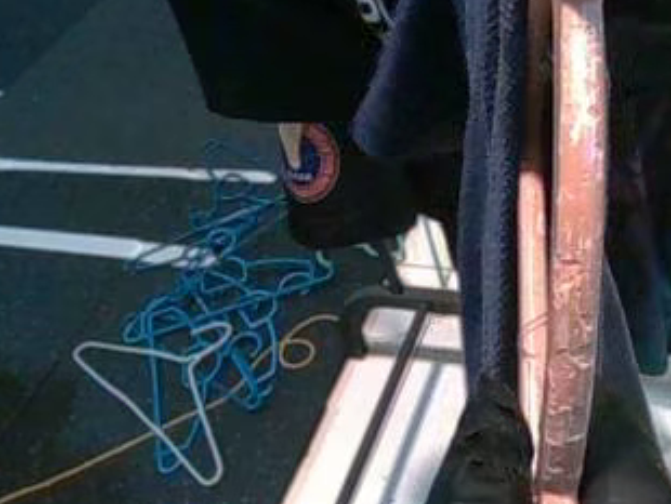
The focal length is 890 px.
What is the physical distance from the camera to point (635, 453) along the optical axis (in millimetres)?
75

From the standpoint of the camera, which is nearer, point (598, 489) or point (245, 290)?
point (598, 489)

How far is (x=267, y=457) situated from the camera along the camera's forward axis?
109.6 centimetres

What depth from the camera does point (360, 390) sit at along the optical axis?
1161 mm

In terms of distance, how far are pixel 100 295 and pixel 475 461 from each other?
1360 millimetres

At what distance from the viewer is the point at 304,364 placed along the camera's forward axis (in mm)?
1200

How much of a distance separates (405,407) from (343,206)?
463mm

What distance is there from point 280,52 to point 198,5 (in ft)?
0.203

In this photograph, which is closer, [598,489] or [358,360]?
[598,489]

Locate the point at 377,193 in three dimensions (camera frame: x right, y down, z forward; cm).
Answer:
(3.6, -4.7, 72.4)

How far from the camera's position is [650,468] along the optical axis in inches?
2.88

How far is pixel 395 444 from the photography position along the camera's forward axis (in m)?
1.086

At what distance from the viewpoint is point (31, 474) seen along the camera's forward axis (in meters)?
1.152

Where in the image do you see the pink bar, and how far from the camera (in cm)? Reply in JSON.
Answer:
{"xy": [568, 351], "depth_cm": 7.1}

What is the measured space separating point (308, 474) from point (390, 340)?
9.37 inches

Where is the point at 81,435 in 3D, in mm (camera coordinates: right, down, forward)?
(-335, 246, 1183)

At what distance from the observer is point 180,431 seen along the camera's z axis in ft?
3.786
